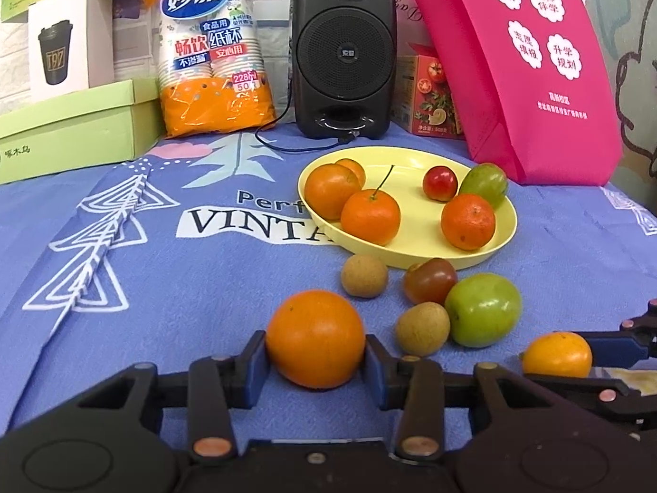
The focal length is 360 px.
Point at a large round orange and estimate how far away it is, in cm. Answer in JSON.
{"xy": [316, 333], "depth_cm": 12.7}
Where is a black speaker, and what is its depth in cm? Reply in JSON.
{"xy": [345, 17], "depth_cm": 34.6}
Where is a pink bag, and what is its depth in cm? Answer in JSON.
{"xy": [503, 11], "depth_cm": 33.3}
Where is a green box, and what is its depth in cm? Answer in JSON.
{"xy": [112, 122], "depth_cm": 32.9}
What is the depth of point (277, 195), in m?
0.297
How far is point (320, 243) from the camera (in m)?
0.246
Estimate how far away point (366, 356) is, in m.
0.134
